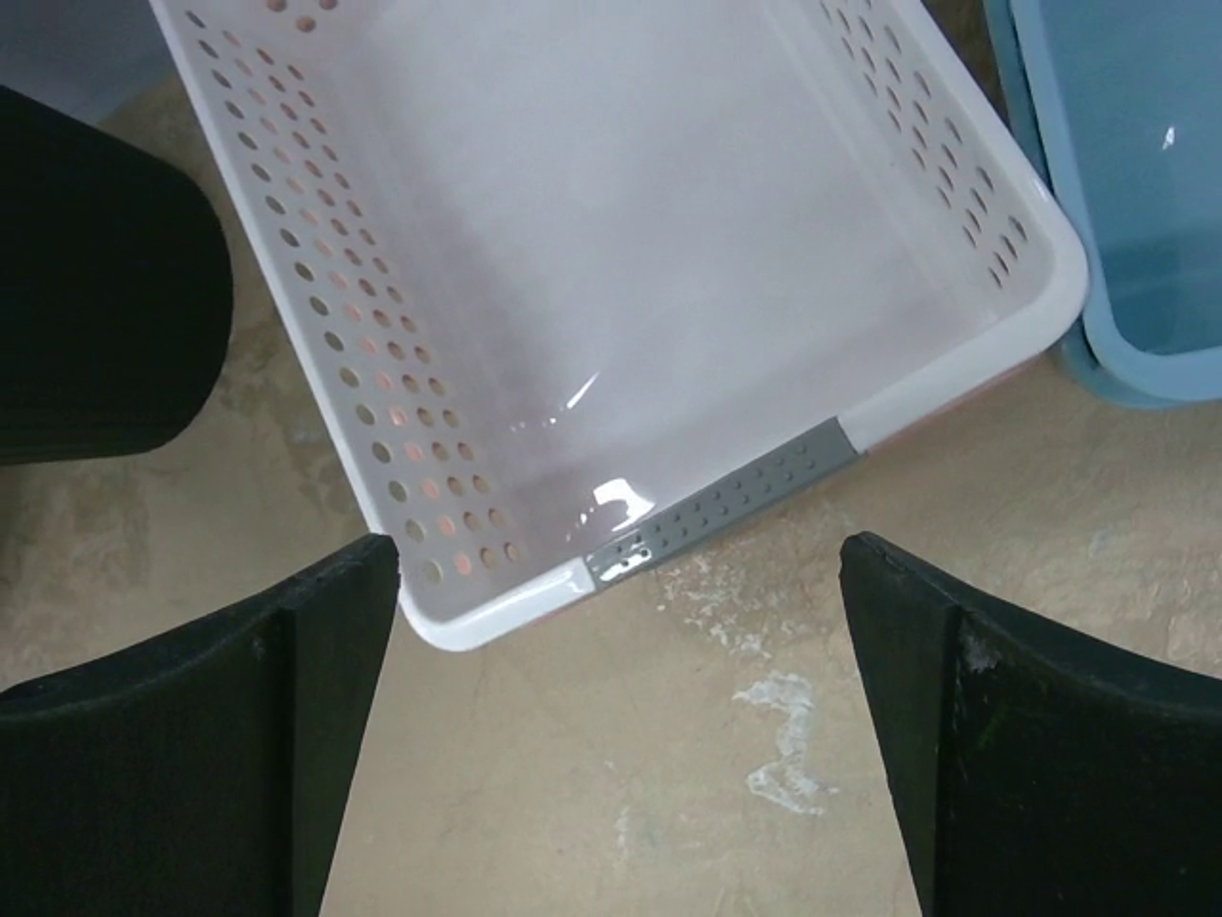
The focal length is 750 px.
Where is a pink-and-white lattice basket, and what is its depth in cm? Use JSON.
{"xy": [631, 249], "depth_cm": 29.7}
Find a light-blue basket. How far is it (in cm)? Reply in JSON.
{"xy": [1127, 230], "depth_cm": 24.0}
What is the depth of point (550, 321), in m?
0.311
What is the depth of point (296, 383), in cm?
41.1
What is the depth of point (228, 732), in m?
0.086
